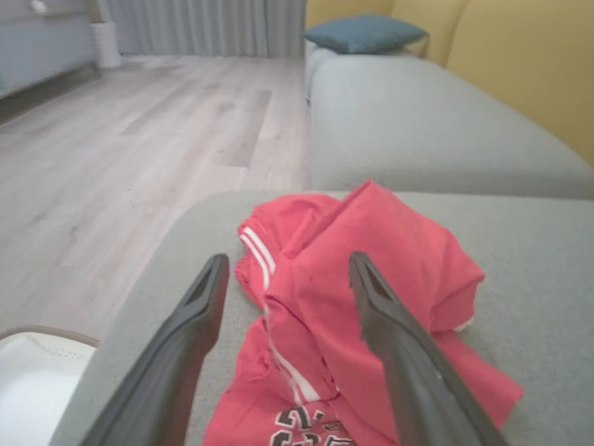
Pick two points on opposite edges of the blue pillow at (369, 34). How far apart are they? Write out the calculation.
Real size ≈ 63.2 cm
Opposite edges: (304, 34), (426, 34)
Size in pixels = 426 - 304 = 122 px
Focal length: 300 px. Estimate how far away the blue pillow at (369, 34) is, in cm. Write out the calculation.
Distance = focal length · real size / size in pixels = 300 · 63.2 / 122 = 155.4 cm
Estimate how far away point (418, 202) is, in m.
0.425
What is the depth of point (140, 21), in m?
3.175
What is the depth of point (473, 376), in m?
0.202
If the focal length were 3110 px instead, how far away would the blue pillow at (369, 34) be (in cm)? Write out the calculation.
Distance = focal length · real size / size in pixels = 3110 · 63.2 / 122 = 1611.1 cm
